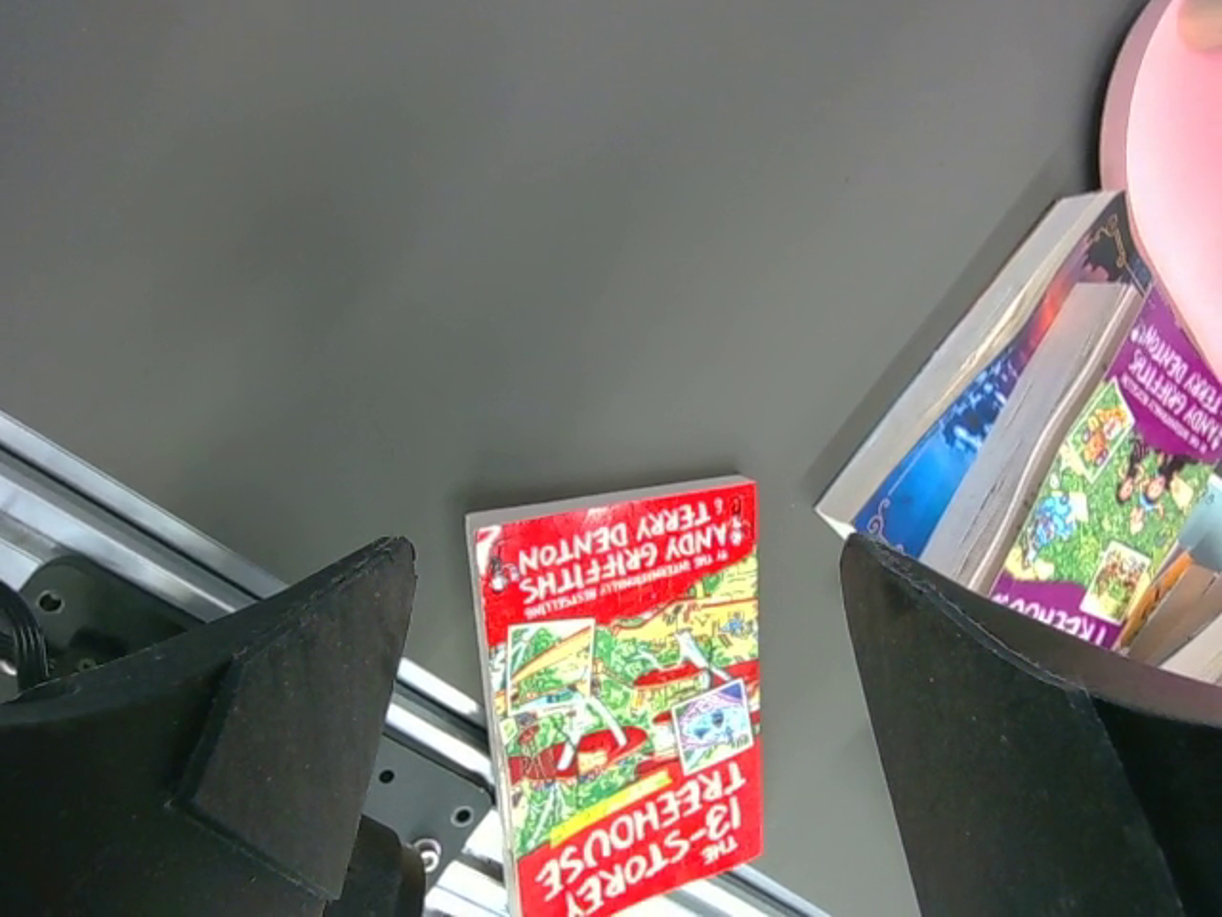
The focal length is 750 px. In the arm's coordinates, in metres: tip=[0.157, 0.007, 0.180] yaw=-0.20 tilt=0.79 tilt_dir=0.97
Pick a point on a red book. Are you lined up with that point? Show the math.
Red book: pixel (617, 600)
Where the gripper would land if it went straight down: (477, 444)
Error right in the image ≈ 0.054 m
Error up in the image ≈ -0.068 m
Image right, in the arm's axes = (cos(yaw), sin(yaw)) = (cos(-0.20), sin(-0.20)) = (0.980, -0.199)
Image up, in the arm's axes = (-sin(yaw), cos(yaw)) = (0.199, 0.980)
Move = error right × image right + error up × image up = 0.054 × (0.980, -0.199) + (-0.068) × (0.199, 0.980) = (0.039, -0.077) m
Goal = tip + move = (0.157, 0.007) + (0.039, -0.077) = (0.196, -0.070) m
Length of the move = √(0.039² + (-0.077)²) = 0.086 m
Lined up (within 0.02 m)? 0.086 ≥ 0.02, so no
